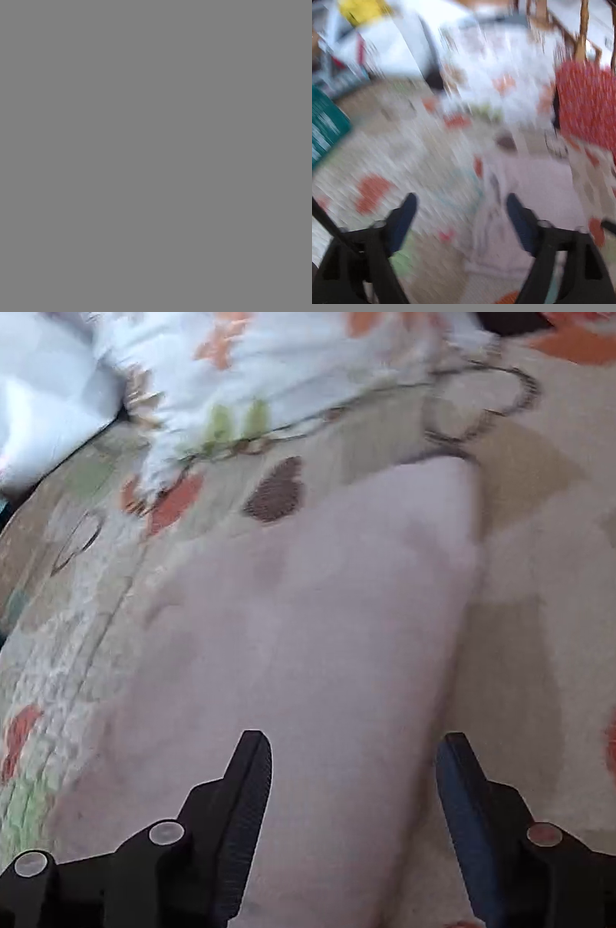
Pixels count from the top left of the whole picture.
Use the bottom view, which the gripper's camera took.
The camera's distance to the spot at <38, 423> is greater than its distance to the spot at <569, 560> by 43.1cm.
The camera's distance to the spot at <68, 514> is greater than its distance to the spot at <109, 600> by 23.0cm.
The camera's distance to the spot at <22, 845> is greater than its distance to the spot at <599, 764> by 15.5cm.
The camera is separated from the spot at <42, 428> by 65.2cm.
The actual distance between the spot at <42, 428> and the spot at <38, 423> is close to 1.0cm.
